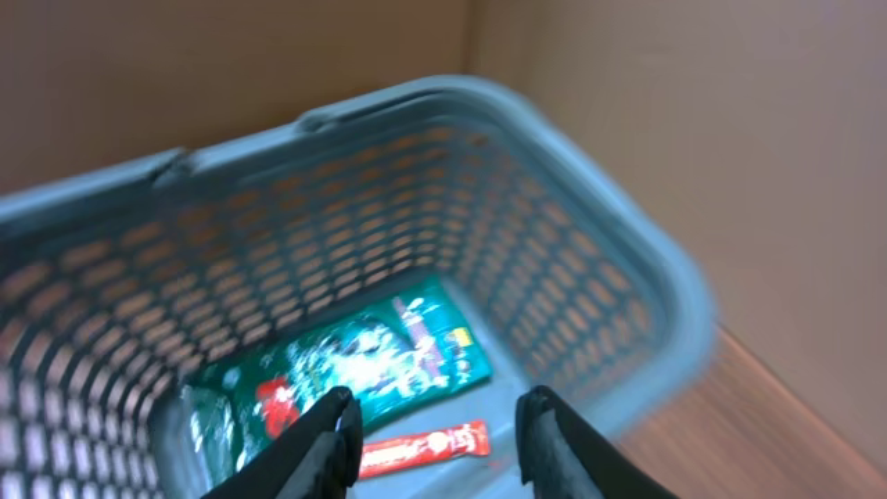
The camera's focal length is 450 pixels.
**Question:** Is the end effector offset to the left relative to the grey basket seen at (180, 254)? Format: JSON
**Answer:** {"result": false}

**Question:** Looking at the picture, would you say the grey basket seen at (180, 254) is left or right of the red packet seen at (402, 452)? Format: JSON
**Answer:** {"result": "left"}

**Question:** Which way, up or down in the image, would the red packet seen at (402, 452) have to slide to end up at the grey basket seen at (180, 254)? Format: JSON
**Answer:** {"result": "up"}

**Question:** Does a 0.4 m forward stroke of the gripper leave the fingertips short of the red packet seen at (402, 452)? Format: JSON
**Answer:** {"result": false}

